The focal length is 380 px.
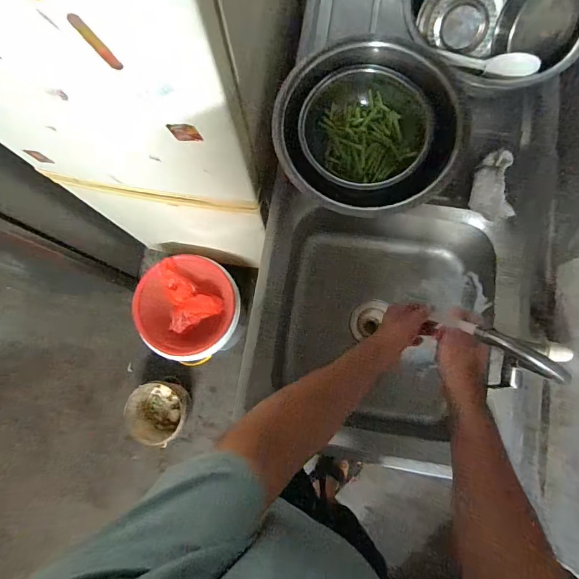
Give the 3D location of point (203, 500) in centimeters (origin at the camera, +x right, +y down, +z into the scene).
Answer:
(-6.8, 16.9, 30.1)

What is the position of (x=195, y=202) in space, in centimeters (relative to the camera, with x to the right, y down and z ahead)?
(-22.5, -21.1, 90.6)

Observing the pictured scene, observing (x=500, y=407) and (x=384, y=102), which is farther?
(x=384, y=102)

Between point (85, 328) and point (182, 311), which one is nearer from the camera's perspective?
point (182, 311)

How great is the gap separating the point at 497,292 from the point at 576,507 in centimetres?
36.0

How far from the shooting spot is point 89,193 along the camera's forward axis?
107.3 centimetres

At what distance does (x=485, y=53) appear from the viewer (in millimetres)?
699

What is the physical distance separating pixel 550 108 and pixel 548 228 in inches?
9.83

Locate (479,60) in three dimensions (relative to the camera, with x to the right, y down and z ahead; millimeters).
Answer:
(351, -424, 696)

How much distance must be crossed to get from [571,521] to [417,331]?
1.142ft

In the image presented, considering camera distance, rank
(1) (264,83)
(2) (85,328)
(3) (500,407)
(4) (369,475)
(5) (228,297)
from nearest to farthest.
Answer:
(3) (500,407)
(1) (264,83)
(5) (228,297)
(4) (369,475)
(2) (85,328)

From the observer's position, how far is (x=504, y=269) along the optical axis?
72.5 cm

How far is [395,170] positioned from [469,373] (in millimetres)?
416

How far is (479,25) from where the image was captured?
682mm

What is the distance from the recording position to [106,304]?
67.06 inches

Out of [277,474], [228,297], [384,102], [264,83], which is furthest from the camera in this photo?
[228,297]

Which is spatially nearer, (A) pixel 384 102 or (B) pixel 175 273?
(A) pixel 384 102

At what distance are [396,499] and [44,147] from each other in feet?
4.777

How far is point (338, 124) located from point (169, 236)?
78.6cm

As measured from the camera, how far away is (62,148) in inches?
28.03

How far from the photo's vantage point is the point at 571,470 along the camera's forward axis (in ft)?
1.850

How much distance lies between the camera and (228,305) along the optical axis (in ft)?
3.835

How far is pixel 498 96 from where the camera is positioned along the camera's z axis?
72.8 cm
